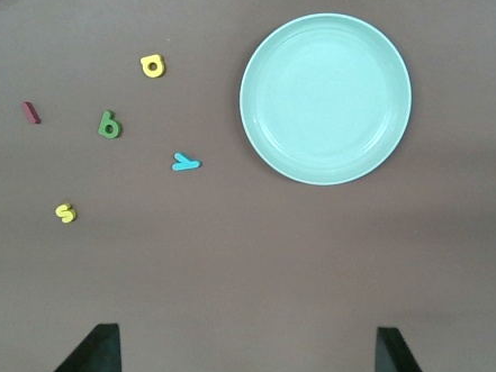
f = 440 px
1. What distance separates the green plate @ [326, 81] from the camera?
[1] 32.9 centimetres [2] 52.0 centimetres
2
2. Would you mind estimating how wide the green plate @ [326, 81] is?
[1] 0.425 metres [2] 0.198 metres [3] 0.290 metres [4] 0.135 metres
2
